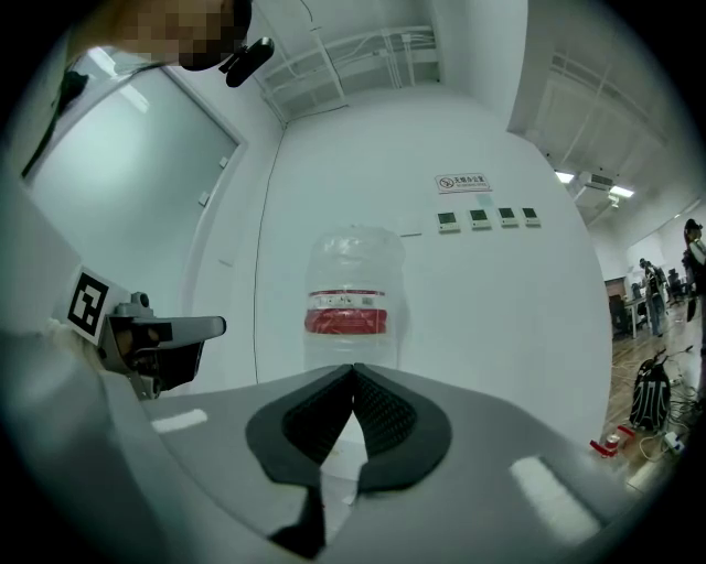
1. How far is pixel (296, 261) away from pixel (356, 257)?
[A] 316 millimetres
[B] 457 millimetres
B
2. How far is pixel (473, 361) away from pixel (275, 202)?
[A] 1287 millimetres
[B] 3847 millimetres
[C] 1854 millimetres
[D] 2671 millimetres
A
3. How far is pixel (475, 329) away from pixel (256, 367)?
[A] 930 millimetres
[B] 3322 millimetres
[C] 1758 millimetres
A
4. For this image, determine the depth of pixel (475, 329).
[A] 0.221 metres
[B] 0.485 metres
B
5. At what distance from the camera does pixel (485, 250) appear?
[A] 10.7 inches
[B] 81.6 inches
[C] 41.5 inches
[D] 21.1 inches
D
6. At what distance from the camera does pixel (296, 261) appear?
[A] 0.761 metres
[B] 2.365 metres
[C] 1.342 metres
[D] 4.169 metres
A
